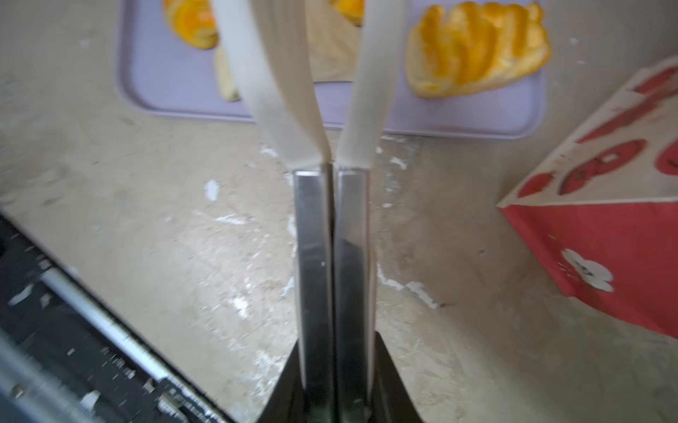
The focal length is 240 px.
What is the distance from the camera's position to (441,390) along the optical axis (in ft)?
0.72

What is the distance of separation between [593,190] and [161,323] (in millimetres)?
339

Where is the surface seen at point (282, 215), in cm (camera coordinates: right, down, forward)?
(-4.9, 0.3, 21.6)

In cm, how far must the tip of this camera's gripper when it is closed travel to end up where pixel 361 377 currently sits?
3.1

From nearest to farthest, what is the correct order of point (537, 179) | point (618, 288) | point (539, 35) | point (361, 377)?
point (361, 377) → point (618, 288) → point (539, 35) → point (537, 179)

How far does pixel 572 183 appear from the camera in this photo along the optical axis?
0.18 metres

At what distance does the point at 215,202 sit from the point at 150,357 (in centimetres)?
13.4

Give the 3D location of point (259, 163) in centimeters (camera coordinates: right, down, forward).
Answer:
(-7.1, -4.0, 21.6)

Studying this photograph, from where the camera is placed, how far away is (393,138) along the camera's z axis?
0.740 ft

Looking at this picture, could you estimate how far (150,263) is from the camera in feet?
0.68

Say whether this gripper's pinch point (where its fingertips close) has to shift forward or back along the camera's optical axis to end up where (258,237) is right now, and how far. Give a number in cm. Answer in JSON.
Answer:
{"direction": "forward", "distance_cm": 11.8}

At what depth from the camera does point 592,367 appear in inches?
9.06

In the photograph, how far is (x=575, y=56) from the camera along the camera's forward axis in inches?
9.55

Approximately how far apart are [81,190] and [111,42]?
0.411ft

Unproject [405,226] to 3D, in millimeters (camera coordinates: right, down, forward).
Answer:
(64, 14, 223)

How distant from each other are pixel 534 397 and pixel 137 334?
365mm

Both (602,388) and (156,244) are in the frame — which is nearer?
(156,244)

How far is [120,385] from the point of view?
199 millimetres

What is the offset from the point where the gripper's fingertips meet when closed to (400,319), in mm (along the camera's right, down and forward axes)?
(57, 43, 124)

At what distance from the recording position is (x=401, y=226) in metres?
0.22

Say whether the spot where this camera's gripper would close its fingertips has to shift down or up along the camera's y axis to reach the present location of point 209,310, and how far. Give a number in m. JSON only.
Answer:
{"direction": "down", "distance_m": 0.031}

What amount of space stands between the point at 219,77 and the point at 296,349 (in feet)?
0.72

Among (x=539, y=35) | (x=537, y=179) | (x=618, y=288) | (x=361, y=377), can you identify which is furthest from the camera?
(x=537, y=179)

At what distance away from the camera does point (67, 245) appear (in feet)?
0.66

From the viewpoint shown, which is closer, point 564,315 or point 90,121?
point 90,121

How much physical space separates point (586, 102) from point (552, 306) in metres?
0.20

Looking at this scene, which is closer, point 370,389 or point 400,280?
point 370,389
